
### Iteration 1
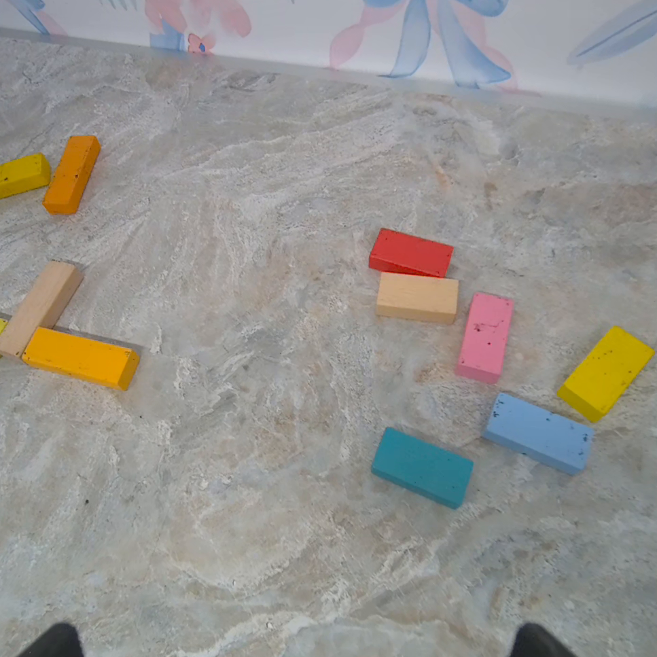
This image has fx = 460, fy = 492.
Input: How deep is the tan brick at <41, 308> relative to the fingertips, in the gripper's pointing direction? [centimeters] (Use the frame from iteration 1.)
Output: 30.6
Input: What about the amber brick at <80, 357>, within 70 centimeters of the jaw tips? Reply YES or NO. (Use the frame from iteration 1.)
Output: YES

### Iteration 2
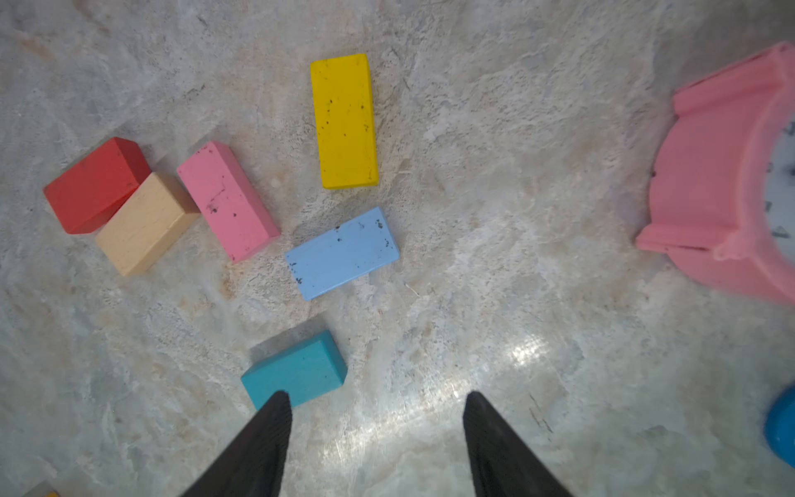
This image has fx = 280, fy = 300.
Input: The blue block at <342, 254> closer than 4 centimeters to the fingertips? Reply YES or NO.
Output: NO
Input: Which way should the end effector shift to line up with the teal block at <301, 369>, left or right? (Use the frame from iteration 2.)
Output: left
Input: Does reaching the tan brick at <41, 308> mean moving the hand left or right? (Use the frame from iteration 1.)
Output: left
